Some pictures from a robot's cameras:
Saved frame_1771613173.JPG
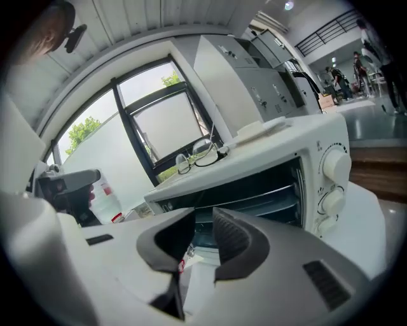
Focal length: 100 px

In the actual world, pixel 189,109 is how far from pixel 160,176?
98.4cm
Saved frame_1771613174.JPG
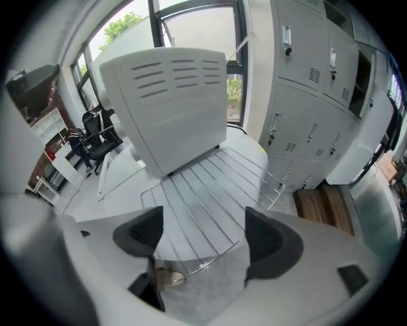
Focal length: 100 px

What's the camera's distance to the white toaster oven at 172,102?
15.5cm
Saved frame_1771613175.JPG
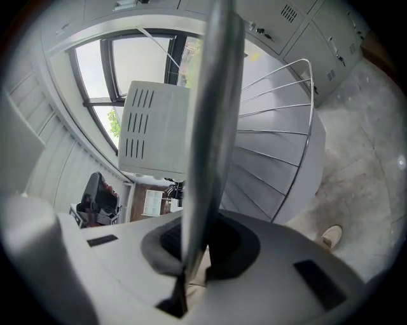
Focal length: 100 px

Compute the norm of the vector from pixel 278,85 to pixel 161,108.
24.4cm
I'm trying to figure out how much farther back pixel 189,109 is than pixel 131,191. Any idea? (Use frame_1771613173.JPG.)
24.6cm
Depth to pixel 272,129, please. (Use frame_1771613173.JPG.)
13.2cm
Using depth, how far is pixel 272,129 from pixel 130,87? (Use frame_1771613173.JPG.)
172.6cm
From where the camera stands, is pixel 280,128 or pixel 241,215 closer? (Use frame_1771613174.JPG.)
Pixel 241,215
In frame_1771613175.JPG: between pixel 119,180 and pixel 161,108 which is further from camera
Pixel 119,180
